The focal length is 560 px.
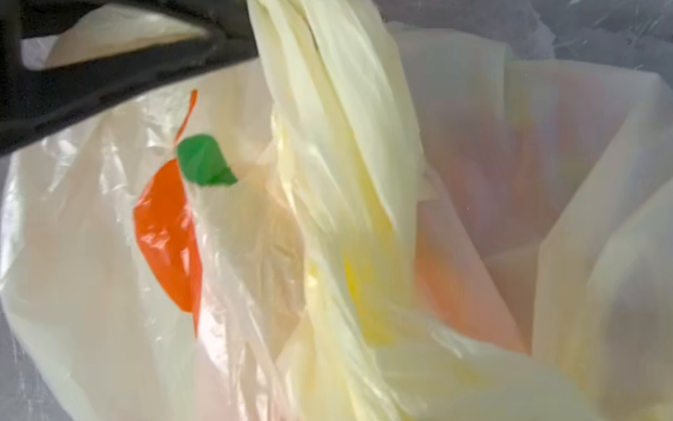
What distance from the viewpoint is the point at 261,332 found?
14.6 cm

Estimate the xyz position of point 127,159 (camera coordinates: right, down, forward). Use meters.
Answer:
(-0.065, -0.016, 0.186)

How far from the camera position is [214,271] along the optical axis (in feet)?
0.500

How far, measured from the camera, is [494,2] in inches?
10.98

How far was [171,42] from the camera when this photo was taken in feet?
0.522

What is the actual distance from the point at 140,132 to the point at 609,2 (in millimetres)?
221

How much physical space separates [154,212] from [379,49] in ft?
0.275

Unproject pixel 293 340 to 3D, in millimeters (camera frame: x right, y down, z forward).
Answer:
(-10, 29, 142)

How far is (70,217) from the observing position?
0.650 feet

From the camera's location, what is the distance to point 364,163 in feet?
0.435

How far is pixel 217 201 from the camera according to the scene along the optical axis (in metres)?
0.156

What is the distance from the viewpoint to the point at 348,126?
0.134 metres

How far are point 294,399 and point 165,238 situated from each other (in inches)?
2.42

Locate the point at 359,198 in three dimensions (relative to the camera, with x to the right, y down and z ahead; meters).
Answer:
(0.006, -0.003, 0.130)

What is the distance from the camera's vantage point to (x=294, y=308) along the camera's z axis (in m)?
0.147
